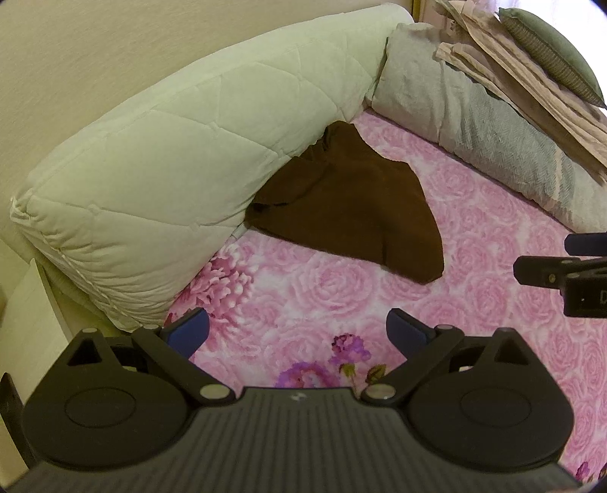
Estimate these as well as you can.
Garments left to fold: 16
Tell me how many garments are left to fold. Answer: 16 garments
how far is it pixel x=97, y=354 to the white quilted duvet at x=171, y=159
Round it. Reply in plain English. Answer: Around 38 centimeters, point to point.
Is the brown garment at x=353, y=205 or is the white quilted duvet at x=171, y=159 the farther one from the camera? Reply in plain English. Answer: The brown garment.
What is the Euclidean distance between the pink rose-print bed sheet at x=474, y=266 and the brown garment at x=353, y=205? Round it. Reply in plain English. Answer: roughly 27 centimeters
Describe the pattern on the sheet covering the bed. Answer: The sheet has a pink floral print of large roses, with some darker pink and purple blooms.
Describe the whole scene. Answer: A black two-fingered gripper is positioned over a bed with a pink floral sheet. A brown piece of cloth lies on the sheet beside a large pale quilted item set against the wall. A grey pillow, striped beige fabric and a green cushion are piled at the upper right.
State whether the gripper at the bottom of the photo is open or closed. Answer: The gripper is open, with a wide gap between its two fingers.
